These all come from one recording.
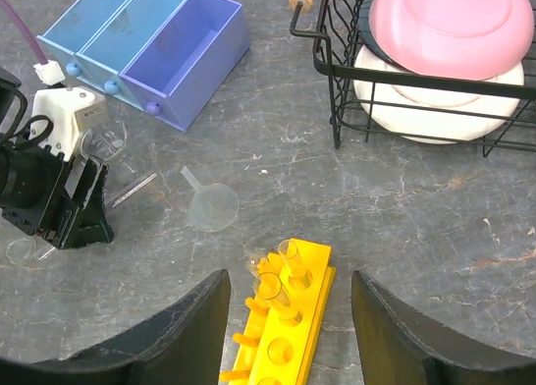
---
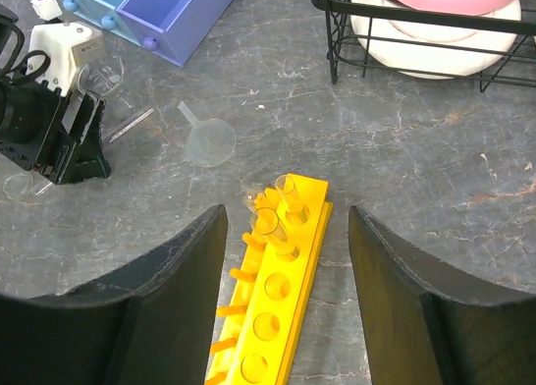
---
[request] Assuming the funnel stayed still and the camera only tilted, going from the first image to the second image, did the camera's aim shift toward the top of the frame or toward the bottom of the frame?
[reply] toward the bottom of the frame
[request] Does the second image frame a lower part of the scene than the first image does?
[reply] yes
